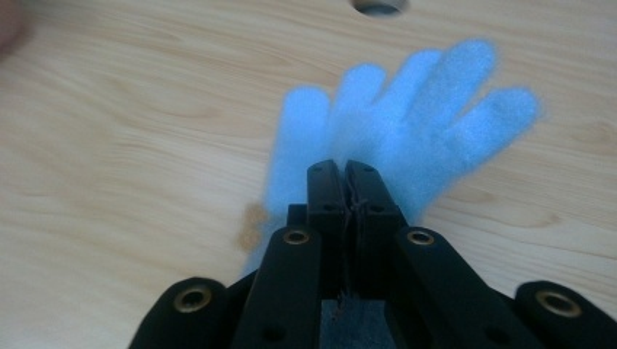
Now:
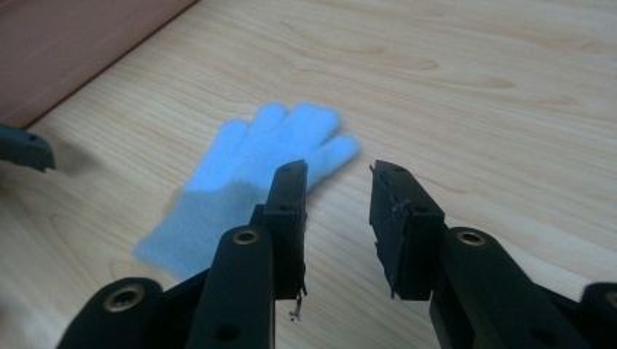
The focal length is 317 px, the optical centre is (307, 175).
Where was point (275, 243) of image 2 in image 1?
on the gripper
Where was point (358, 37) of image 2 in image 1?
[194, 96]
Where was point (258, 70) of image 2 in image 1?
[70, 147]
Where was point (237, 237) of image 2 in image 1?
on the gripper
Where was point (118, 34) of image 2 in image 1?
out of view
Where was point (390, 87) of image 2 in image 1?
[217, 164]
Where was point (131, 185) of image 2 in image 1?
out of view
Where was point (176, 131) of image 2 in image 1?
out of view
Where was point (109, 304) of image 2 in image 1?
on the gripper
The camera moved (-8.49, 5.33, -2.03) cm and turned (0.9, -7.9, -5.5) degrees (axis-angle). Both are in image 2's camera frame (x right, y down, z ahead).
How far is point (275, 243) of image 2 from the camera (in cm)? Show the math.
In image 1: it moves with the camera, so can't triangulate
Depth ≈ 7.8 cm
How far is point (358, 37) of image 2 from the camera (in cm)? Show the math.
In image 1: (194, 96)
Lens distortion: small
Corrected for the turn = (194, 96) rotated by (-0.9, 7.9, 5.5) degrees = (249, 96)
Parallax in x = 249 − 358 = -109 px
Pixels from centre = 249 − 307 = -58 px
Depth = (focal length × move right − pixels from centre × move ahead) / parallax = (317 × (-8.49) − (-58) × (-2.03)) / (-109) = (-2691.33 − 117.74) / (-109) = -2809.07 / (-109) = 25.8 cm
